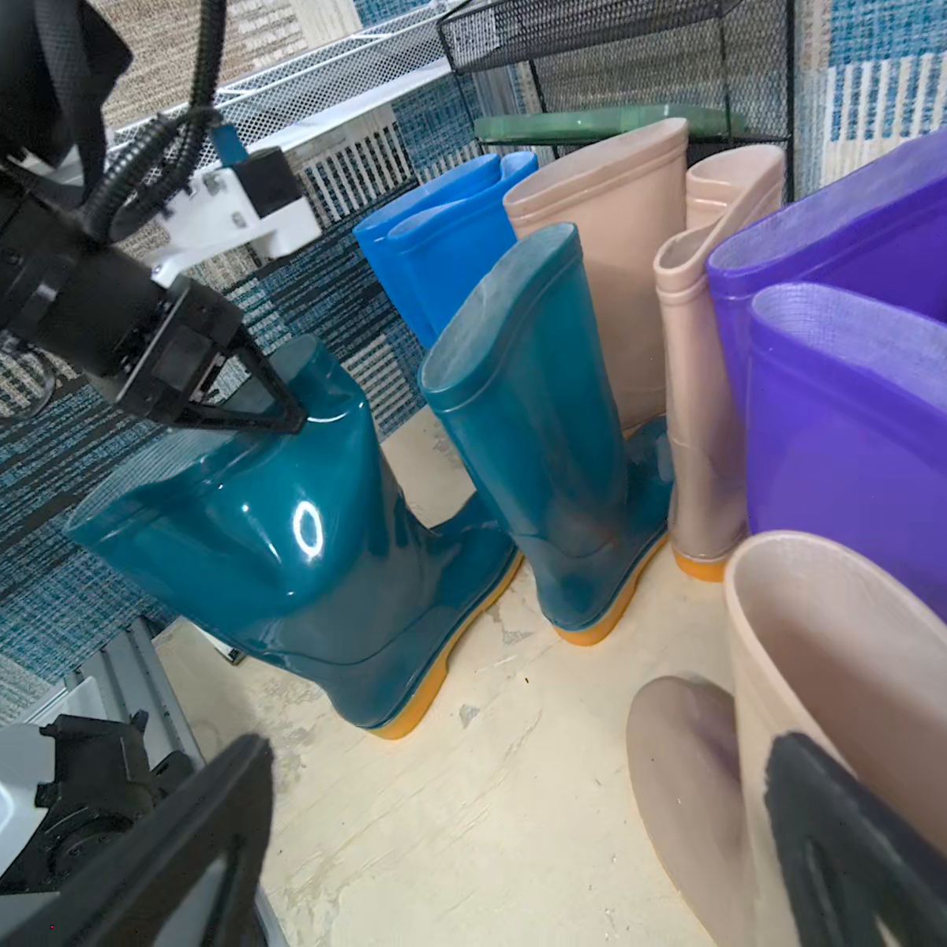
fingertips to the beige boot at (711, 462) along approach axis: 0.263 m
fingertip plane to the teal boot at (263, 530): 0.208 m
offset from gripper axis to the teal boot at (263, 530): left by 0.157 m and down by 0.086 m
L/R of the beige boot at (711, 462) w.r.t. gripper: right
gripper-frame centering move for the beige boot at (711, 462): right by 0.126 m and down by 0.069 m
